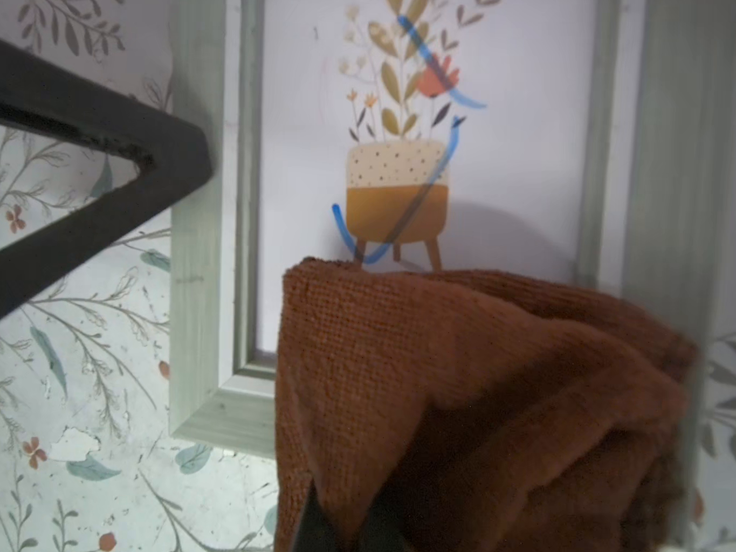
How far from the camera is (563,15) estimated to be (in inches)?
4.17

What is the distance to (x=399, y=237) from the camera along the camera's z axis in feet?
0.388

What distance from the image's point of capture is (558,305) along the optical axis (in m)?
0.099

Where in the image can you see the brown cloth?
(477, 390)

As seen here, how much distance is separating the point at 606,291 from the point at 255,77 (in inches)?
5.09

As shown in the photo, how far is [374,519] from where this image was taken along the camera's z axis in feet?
0.239

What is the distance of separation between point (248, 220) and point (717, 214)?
0.447ft

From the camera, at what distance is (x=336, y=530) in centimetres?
7.1

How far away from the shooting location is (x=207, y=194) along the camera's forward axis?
12.7cm

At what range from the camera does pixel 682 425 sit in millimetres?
103

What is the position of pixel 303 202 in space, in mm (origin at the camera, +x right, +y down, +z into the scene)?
(-23, -24, 125)

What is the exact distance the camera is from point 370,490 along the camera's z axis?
0.073 m

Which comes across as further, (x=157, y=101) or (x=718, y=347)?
(x=157, y=101)

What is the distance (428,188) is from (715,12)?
0.261ft

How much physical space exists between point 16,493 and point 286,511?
183 mm

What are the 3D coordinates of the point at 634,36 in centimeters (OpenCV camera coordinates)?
(7.0, -5.9, 10.2)

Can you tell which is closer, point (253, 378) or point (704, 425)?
point (704, 425)

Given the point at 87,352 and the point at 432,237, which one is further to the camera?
the point at 87,352
